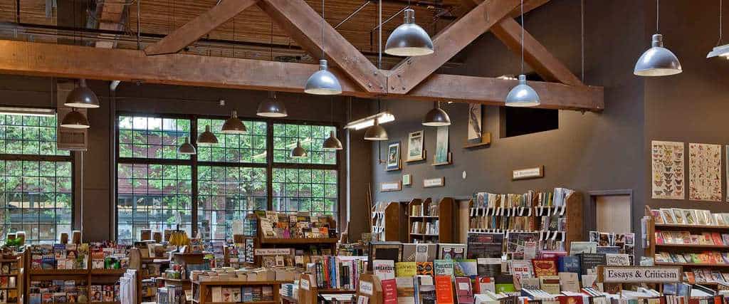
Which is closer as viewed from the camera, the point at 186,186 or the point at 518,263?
the point at 518,263

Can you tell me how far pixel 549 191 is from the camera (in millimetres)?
11578

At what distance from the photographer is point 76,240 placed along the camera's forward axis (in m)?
15.1

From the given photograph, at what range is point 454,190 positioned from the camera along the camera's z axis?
47.1 feet

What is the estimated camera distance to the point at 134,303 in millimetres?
10062

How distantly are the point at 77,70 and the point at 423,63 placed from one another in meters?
3.85

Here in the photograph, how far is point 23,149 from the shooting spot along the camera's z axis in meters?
16.4

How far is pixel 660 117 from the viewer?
32.8 feet

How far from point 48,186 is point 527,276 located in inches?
495

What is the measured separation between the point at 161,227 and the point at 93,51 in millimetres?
9583

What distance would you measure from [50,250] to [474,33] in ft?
21.9

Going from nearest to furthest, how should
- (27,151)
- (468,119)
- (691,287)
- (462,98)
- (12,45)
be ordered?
(691,287) → (12,45) → (462,98) → (468,119) → (27,151)

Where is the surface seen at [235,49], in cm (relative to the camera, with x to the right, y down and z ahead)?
(-235, -187, 1459)

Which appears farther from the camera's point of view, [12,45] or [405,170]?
[405,170]

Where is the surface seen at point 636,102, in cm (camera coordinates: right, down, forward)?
(342, -62, 1004)

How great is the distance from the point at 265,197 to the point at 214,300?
398 inches

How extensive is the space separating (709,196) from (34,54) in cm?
815

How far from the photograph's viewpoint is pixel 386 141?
1769 cm

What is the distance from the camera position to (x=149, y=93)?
56.0 feet

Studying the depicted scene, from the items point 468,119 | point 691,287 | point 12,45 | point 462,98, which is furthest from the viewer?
point 468,119

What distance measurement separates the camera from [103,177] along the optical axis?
16.6 metres

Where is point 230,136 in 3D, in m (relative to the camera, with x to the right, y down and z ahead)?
(-3.02, -0.35, 17.98)

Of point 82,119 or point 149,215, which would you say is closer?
point 82,119
